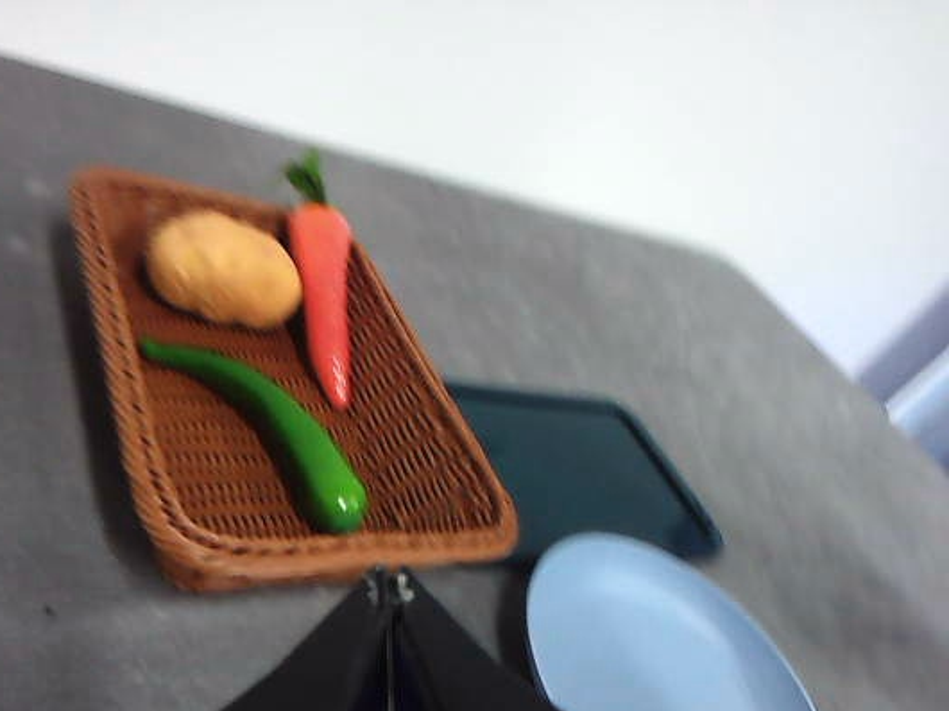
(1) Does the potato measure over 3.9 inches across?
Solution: No
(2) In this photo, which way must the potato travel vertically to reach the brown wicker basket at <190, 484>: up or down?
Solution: Down
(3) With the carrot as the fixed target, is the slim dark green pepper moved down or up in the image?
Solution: Up
